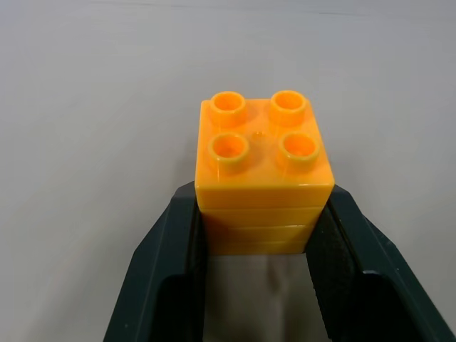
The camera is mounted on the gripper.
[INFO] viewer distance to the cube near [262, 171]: 7 cm
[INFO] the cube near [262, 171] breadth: 3 cm
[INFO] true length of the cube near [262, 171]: 5 cm
